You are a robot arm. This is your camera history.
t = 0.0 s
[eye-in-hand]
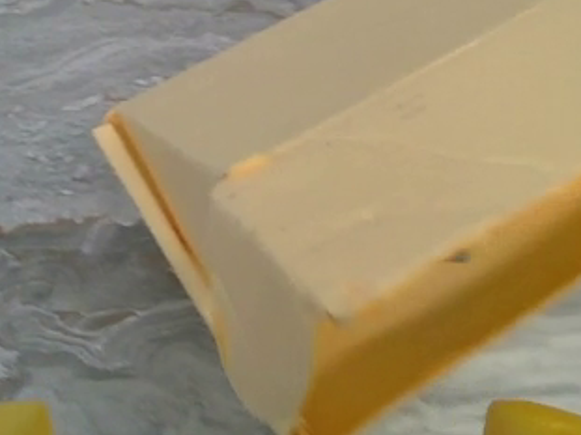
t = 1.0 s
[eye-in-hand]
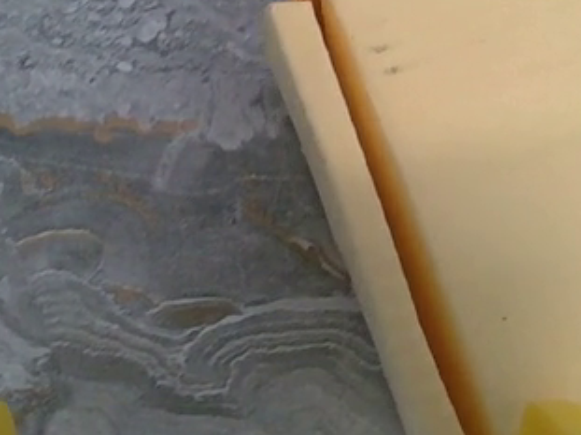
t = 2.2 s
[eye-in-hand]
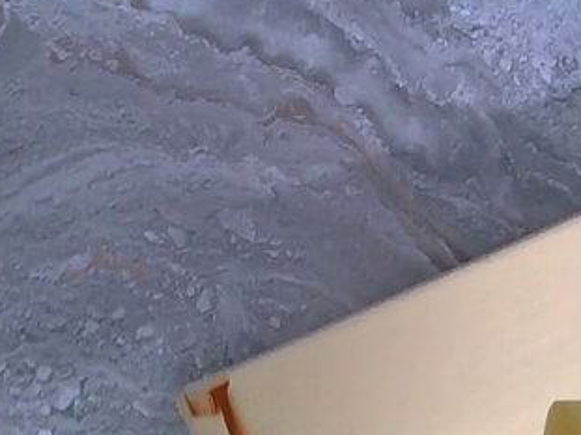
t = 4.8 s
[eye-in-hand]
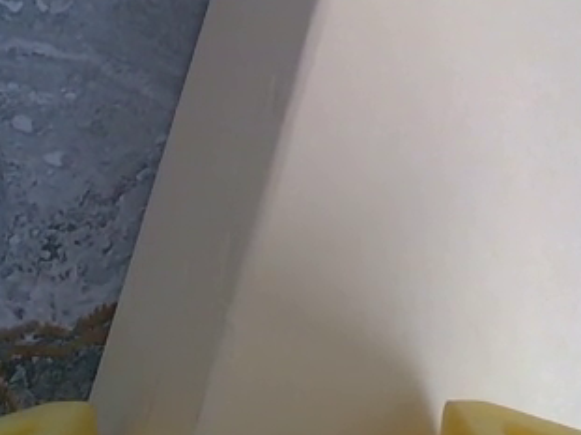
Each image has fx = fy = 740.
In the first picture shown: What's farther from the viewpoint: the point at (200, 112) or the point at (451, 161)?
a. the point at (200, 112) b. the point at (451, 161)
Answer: a
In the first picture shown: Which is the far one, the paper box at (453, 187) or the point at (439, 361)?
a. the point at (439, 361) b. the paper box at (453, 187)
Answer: a
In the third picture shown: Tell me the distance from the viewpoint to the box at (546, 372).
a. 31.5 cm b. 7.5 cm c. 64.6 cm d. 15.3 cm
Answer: d
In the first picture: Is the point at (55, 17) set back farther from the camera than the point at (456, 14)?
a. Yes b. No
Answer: a
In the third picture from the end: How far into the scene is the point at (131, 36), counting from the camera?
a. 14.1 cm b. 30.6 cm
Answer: a
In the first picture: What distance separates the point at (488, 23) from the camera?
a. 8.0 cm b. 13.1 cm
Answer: b
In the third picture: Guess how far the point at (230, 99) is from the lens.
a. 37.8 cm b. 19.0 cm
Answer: b
